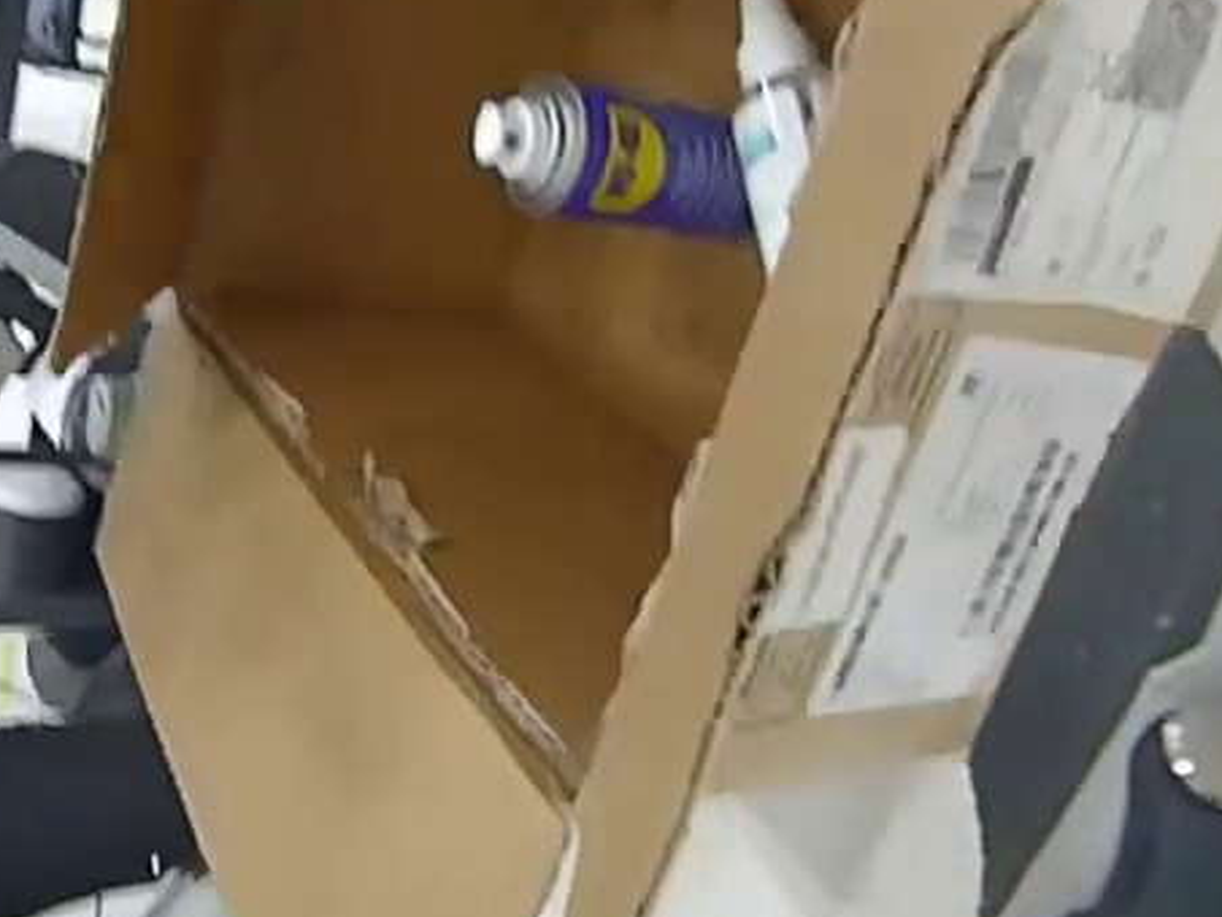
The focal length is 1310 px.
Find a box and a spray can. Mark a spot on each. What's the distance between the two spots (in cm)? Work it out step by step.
Box: at (496, 528), depth ≈ 39.6 cm
Spray can: at (569, 142), depth ≈ 41.2 cm
Gap across the image ≈ 12.0 cm
Depth gap = 41.2 - 39.6 = 1.6 cm
Total distance = √(gap across the image² + depth gap²) = √(12.0² + 1.6²) = 12.1 cm
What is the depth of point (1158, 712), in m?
0.076
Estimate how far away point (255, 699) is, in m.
0.410
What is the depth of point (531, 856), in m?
0.297
